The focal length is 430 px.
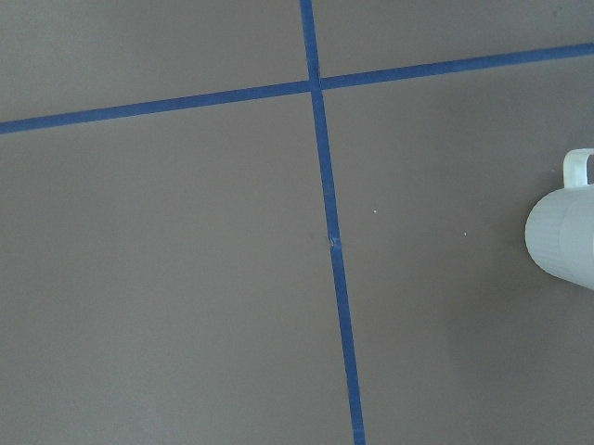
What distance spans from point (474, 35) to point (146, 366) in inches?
15.86

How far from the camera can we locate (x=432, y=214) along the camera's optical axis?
37.1 cm

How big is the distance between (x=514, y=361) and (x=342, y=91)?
0.277 metres

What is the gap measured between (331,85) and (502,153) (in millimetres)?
157

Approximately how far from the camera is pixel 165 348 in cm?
38.1

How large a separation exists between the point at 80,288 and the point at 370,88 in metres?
0.308

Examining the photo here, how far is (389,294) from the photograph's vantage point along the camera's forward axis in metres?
0.375

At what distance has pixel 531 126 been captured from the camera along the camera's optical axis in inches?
14.40

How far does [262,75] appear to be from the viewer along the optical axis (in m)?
0.369

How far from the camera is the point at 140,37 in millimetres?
371

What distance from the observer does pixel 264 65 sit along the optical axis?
36.9cm

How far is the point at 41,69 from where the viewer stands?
37.4 centimetres

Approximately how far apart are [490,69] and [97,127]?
0.340 m

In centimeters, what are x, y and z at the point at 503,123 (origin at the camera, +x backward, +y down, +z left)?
(-36.6, -8.6, -17.5)

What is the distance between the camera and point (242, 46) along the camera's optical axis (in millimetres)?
369

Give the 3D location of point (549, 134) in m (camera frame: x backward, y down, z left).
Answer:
(-0.366, -0.077, -0.214)

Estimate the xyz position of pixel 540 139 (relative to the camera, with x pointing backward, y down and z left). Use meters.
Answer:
(-0.366, -0.073, -0.207)

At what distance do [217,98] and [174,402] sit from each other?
0.885 ft
